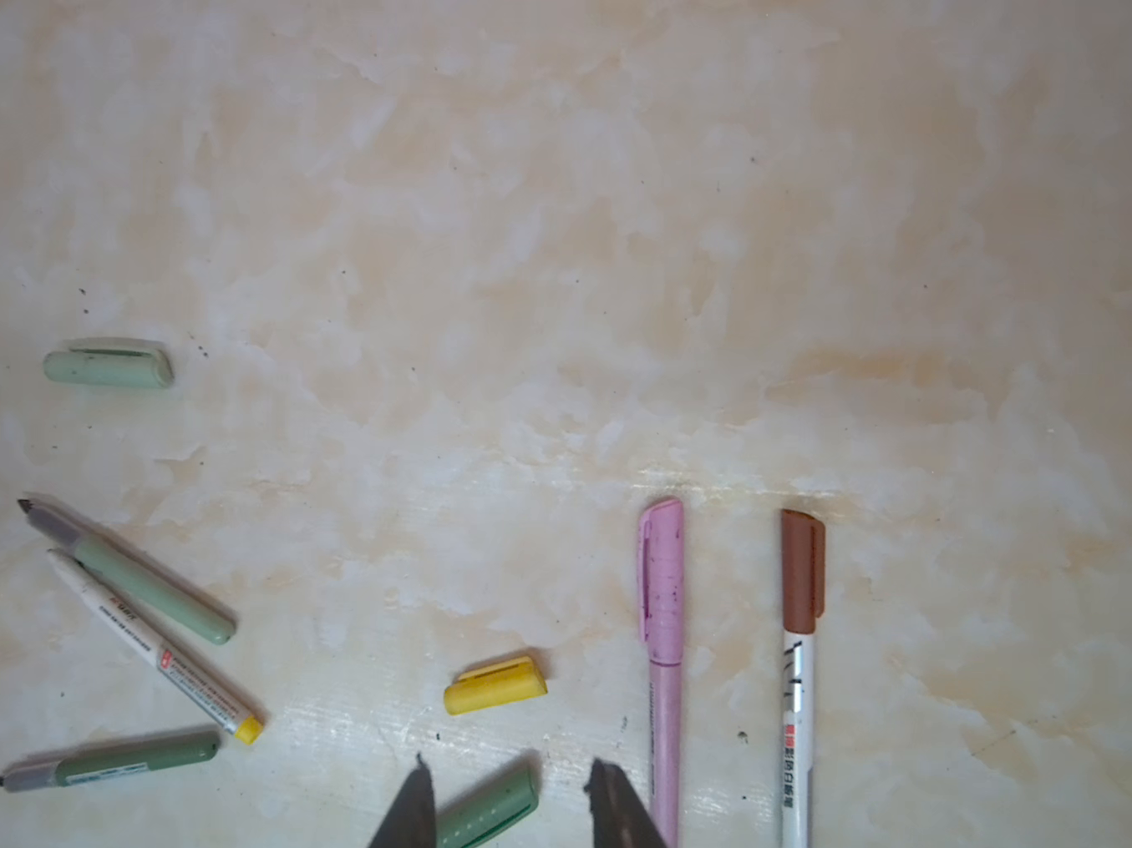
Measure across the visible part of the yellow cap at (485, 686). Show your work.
Actual span ≈ 4.1 cm
Edges: (444, 696), (541, 673)
Apparent span = √((541 - 444)² + (696 - 673)²) = 100 px
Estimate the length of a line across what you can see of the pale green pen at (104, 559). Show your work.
Actual span ≈ 11.7 cm
Edges: (21, 507), (229, 638)
Apparent span = √((229 - 21)² + (638 - 507)²) = 246 px
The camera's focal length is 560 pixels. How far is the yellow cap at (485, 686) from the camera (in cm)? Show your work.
Distance from the camera = focal length × actual span / apparent span = 560 × 4.1 / 100 = 23.0 cm
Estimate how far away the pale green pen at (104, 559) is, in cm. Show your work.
Distance from the camera = focal length × actual span / apparent span = 560 × 11.7 / 246 = 26.6 cm
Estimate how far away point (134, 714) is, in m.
0.264
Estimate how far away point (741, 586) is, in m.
0.218
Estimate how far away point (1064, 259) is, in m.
0.197
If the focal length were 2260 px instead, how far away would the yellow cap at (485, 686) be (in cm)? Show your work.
Distance from the camera = focal length × actual span / apparent span = 2260 × 4.1 / 100 = 92.7 cm
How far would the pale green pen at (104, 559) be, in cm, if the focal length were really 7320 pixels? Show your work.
Distance from the camera = focal length × actual span / apparent span = 7320 × 11.7 / 246 = 348.1 cm
